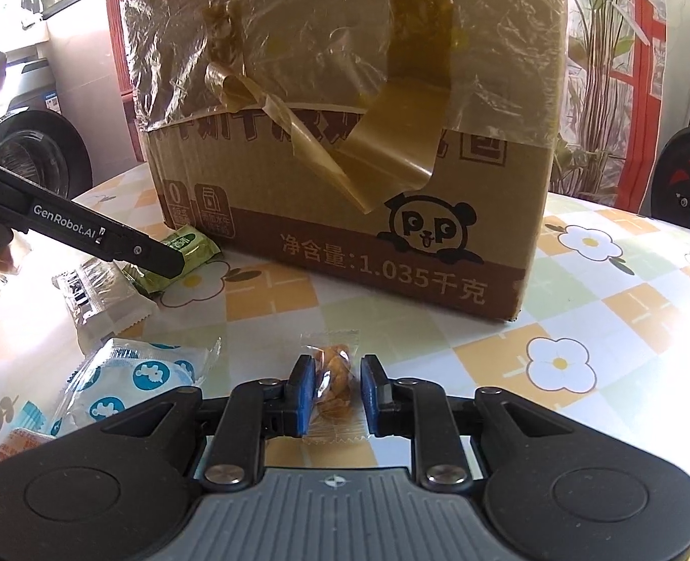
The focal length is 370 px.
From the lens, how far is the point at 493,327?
0.627 feet

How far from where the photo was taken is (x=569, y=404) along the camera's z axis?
0.144m

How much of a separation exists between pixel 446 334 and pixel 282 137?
0.137 meters

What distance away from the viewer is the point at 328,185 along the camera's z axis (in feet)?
0.642

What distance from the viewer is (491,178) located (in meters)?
0.150

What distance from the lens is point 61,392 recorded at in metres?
0.164

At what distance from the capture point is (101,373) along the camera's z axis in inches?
5.32

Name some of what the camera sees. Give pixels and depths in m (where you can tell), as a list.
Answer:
- clear cracker packet (96, 294)
- box (349, 142): 0.112 m
- green packet (187, 256)
- white-and-blue packet (136, 380): 0.135 m

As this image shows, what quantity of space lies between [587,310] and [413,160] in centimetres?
15.7

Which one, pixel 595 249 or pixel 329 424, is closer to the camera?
pixel 329 424

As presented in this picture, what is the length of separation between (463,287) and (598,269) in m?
0.125

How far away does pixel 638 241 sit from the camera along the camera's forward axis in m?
0.252

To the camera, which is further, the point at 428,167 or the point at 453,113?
the point at 453,113

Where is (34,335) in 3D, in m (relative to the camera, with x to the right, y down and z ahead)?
(-0.227, 0.042, 0.204)

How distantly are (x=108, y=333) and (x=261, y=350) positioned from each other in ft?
0.325

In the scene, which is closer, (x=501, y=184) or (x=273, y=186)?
(x=501, y=184)

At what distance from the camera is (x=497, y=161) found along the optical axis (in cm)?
14.4

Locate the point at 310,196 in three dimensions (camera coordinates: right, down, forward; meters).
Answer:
(-0.019, -0.047, 0.206)
